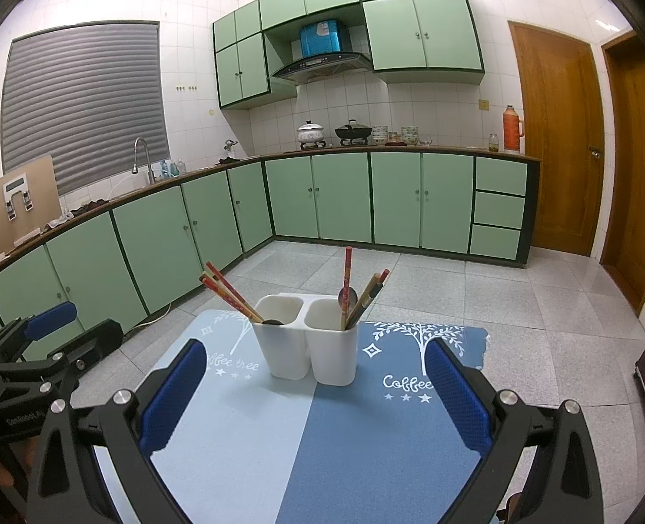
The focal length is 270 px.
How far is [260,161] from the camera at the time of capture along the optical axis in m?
2.14

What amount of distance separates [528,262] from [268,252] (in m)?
2.13

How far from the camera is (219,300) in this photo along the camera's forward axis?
1597 millimetres

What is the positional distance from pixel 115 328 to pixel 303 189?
2086mm

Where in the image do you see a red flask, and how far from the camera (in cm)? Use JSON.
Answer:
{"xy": [513, 128], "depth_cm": 127.8}

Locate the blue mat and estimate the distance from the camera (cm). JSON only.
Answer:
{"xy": [337, 453], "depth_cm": 27.7}

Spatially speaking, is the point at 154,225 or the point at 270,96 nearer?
the point at 154,225

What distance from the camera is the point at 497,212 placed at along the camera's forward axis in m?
1.48

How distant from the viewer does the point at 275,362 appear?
386 millimetres

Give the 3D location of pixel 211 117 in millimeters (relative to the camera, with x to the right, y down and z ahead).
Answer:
(-1062, -1409, 2156)

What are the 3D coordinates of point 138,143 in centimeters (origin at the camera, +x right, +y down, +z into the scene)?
(-135.5, -89.3, 148.5)

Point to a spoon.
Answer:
(341, 297)

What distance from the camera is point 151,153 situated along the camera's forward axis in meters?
1.70

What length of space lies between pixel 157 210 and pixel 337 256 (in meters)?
1.31

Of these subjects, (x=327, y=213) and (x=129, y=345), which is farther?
(x=327, y=213)

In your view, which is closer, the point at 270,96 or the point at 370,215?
the point at 370,215

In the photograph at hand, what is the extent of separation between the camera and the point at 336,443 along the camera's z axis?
29.1 cm

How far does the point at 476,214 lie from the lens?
61.42 inches

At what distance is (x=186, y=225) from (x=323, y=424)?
61.73 inches

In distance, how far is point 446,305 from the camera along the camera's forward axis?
1.33 meters

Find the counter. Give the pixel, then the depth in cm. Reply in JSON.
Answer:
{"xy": [402, 152], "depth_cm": 162.5}
